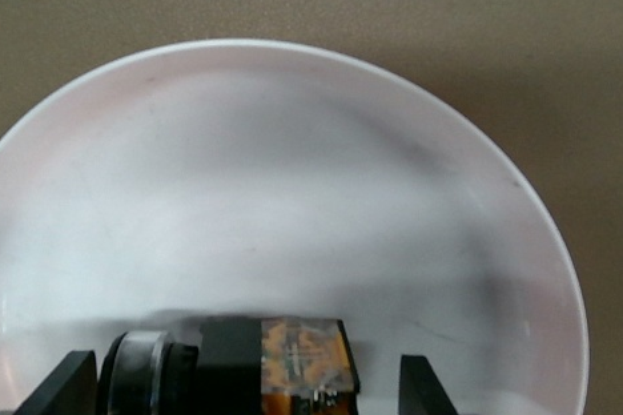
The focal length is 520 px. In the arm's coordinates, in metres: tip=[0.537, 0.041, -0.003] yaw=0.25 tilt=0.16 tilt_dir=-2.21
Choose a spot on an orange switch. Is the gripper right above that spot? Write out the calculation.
Orange switch: pixel (237, 405)
Spot straight below the gripper: (252, 367)
Offset right in the picture ≈ 0.003 m
Offset up in the picture ≈ 0.011 m, ignoring height (the point only appears below the landing spot because of the viewpoint)
Picture right, in the arm's axes = (cos(yaw), sin(yaw)) = (cos(0.25), sin(0.25)) = (0.969, 0.247)
Picture up, in the arm's axes = (-sin(yaw), cos(yaw)) = (-0.247, 0.969)
Move = offset right · picture right + offset up · picture up = 0.003 · (0.969, 0.247) + 0.011 · (-0.247, 0.969) = (0.000, 0.011) m
Target = tip + move = (0.537, 0.041) + (0.000, 0.011) = (0.537, 0.052) m
Distance to move = √(0.000² + 0.011²) = 0.011 m
Lined up (within 0.02 m)? 0.011 < 0.02, so yes
